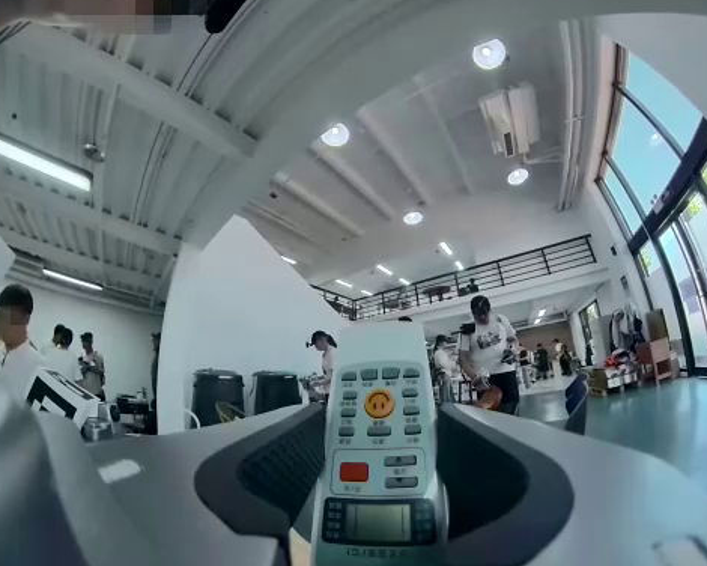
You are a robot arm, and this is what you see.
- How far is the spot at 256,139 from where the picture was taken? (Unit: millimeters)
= 1442
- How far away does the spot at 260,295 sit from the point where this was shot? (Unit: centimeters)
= 360.6
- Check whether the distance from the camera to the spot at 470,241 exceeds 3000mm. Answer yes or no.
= Yes.
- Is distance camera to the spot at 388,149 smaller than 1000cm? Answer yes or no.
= Yes.
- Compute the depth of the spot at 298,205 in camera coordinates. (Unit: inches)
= 278.6
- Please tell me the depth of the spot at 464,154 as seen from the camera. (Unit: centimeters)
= 479.8
